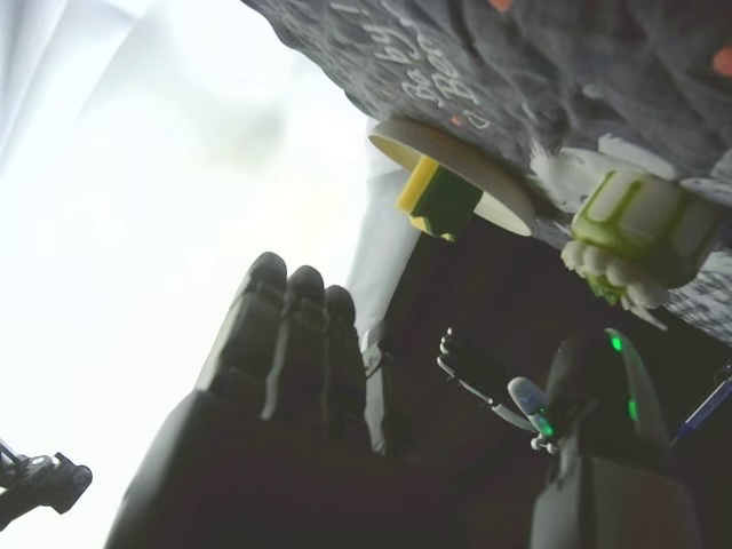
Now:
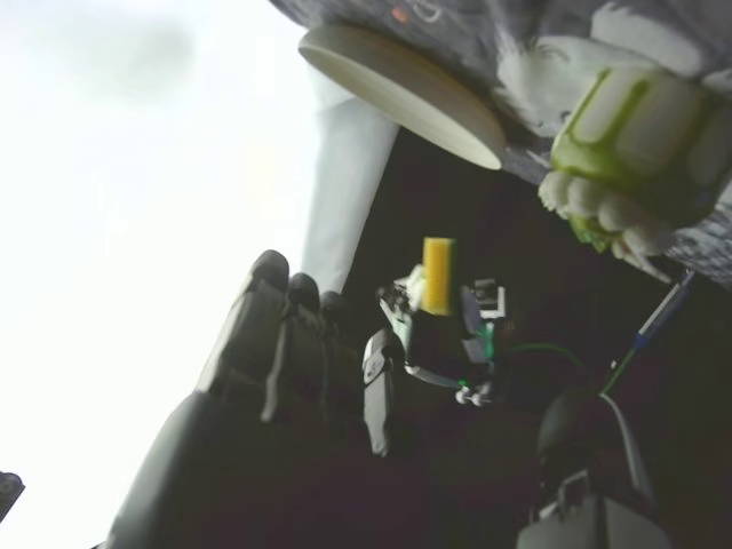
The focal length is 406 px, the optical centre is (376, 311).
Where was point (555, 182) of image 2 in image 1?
[574, 248]
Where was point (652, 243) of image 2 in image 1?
[650, 297]
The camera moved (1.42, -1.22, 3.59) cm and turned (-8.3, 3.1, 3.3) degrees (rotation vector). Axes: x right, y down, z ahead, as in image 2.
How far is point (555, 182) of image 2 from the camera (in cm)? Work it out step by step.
Match in image 1: (574, 248)
Lens distortion: small
Corrected for the turn = (574, 248) rotated by (8.3, -3.1, -3.3) degrees = (548, 177)
Shift in x = 548 - 555 = -7 px, too small to triangulate
Depth: about 11.3 cm
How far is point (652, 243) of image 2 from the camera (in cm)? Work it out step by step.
Match in image 1: (650, 297)
Lens distortion: too large to triangulate
Depth: about 10.2 cm
